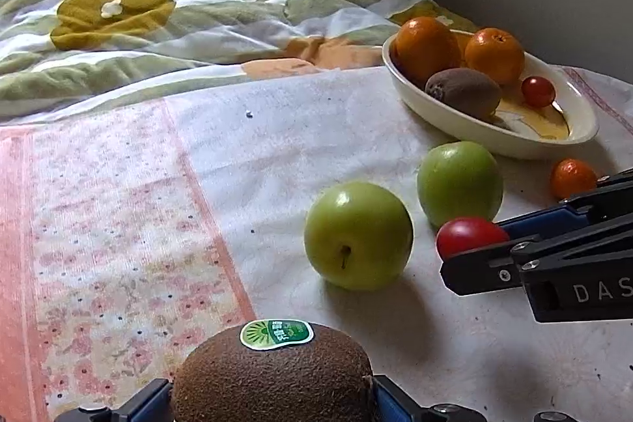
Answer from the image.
[INFO] the green apple at (359,226) span across: 2.1 inches
[INFO] the green apple at (359,226) camera range: 8.7 inches
[INFO] the kiwi at (286,415) range from camera: 4.7 inches
[INFO] distance camera to the plate at (522,144): 12.0 inches
